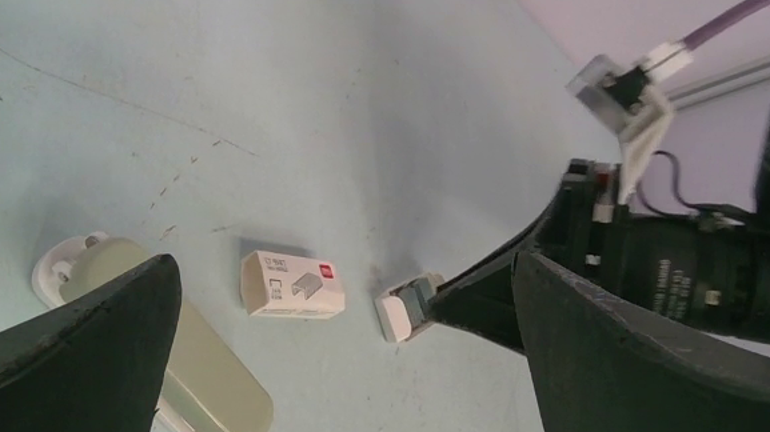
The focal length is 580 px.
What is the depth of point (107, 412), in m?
0.10
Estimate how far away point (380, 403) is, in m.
0.35
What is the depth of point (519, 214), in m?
0.57
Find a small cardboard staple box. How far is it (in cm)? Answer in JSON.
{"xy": [291, 283], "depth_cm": 29.2}
